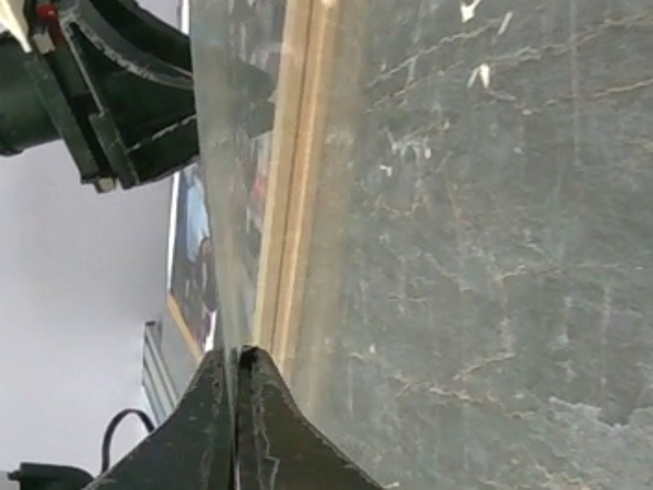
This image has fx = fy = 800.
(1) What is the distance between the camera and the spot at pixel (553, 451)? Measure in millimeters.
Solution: Estimated at 232 millimeters.
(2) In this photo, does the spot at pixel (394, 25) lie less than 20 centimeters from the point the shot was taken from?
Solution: No
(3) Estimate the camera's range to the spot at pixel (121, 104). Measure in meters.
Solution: Looks like 0.377 meters.
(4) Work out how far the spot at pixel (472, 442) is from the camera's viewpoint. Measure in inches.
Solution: 10.7 inches, roughly.
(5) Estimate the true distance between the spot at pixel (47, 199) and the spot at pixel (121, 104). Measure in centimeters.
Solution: About 47.6 centimeters, straight-line.
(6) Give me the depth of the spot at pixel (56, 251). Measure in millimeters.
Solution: 833 millimeters or so.
